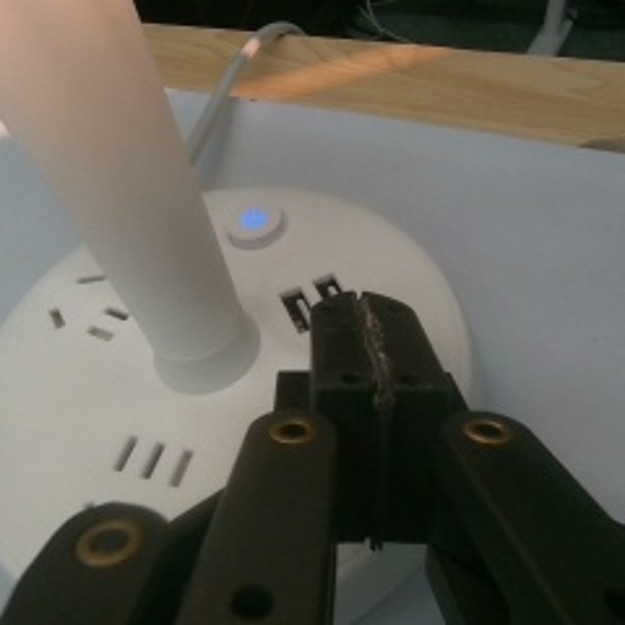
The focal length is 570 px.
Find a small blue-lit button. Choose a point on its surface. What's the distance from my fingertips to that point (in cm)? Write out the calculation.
Where the fingertips would meet: pixel (346, 345), depth ≈ 11.2 cm
Small blue-lit button: pixel (259, 222), depth ≈ 15.1 cm
Forward = object depth - fingertip depth = 15.1 - 11.2 = 3.9 cm
Right of the fingertips ≈ -2.0 cm
Down from the fingertips ≈ -3.0 cm
Distance = √(forward² + right² + down²) = √(3.9² + (-2.0)² + (-3.0)²) = 5.3 cm
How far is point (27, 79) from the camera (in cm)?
6.8
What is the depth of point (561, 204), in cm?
18.6
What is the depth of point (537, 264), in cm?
17.2
